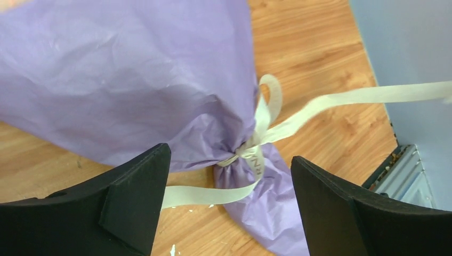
Query: Relative to the gripper, how far over to the left or right is the cream ribbon located at <181, 194>?
A) right: 5 cm
B) left: 5 cm
Result: B
